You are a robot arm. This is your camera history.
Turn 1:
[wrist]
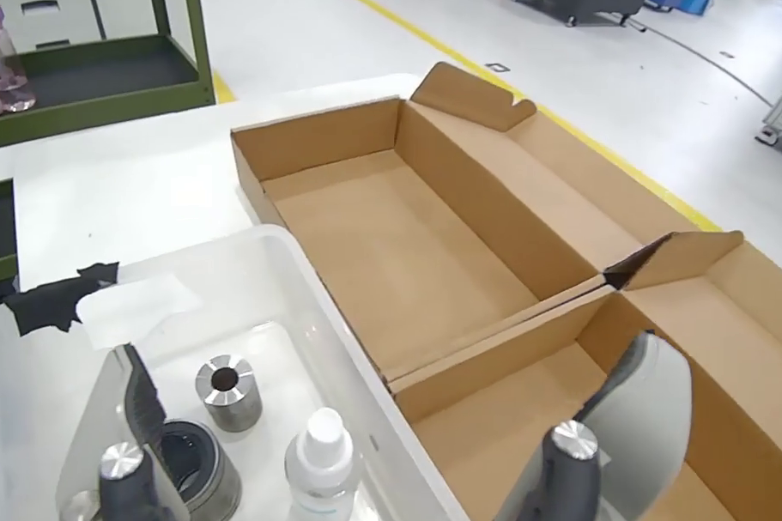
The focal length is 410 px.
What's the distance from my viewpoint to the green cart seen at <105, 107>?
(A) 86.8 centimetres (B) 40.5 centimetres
(A) 86.8 centimetres
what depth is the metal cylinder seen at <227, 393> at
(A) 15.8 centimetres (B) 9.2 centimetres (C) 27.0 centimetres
(C) 27.0 centimetres
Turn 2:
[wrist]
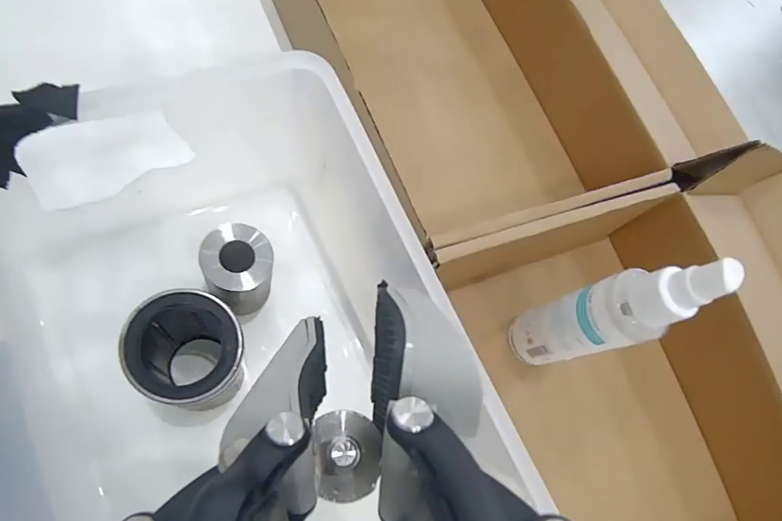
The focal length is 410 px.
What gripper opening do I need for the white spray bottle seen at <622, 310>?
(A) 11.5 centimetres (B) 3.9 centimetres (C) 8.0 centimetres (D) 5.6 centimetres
(B) 3.9 centimetres
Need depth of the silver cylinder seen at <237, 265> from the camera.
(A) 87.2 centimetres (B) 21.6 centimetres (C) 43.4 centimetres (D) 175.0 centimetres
(B) 21.6 centimetres
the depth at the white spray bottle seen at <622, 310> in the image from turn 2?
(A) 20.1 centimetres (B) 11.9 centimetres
(A) 20.1 centimetres
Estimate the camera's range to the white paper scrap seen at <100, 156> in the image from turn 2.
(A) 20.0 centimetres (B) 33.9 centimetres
(A) 20.0 centimetres
